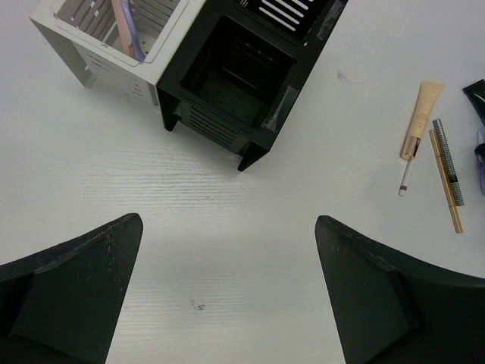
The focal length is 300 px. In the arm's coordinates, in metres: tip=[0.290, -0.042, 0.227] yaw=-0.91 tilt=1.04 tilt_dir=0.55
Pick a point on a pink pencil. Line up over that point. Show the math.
Pink pencil: at (125, 26)
Where the gripper would land: (201, 225)
Gap right in the picture: about -0.081 m
Gap up in the picture: about 0.181 m
Picture right, in the arm's axes = (cos(yaw), sin(yaw)) = (cos(-0.91), sin(-0.91)) = (0.614, -0.790)
Picture up, in the arm's axes = (-sin(yaw), cos(yaw)) = (0.790, 0.614)
Move = gap right * picture right + gap up * picture up = -0.081 * (0.614, -0.790) + 0.181 * (0.790, 0.614) = (0.093, 0.175) m
New position = tip + move = (0.290, -0.042) + (0.093, 0.175) = (0.383, 0.133) m
Distance to move = sqrt(0.093^2 + 0.175^2) = 0.198 m
Lined up already (within 0.02 m)? 0.198 >= 0.02, so no
